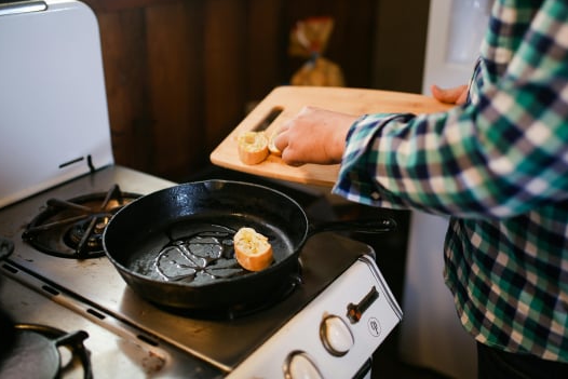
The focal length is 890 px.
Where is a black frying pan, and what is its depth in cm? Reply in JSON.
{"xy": [202, 243], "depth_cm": 118.1}
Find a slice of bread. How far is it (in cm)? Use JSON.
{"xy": [252, 249], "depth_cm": 111.3}
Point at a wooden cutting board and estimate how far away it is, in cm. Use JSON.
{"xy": [293, 106], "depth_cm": 144.3}
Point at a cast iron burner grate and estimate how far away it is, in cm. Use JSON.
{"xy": [76, 224], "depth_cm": 123.6}
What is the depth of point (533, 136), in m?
0.897
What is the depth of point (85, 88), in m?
1.358
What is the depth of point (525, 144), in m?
0.901
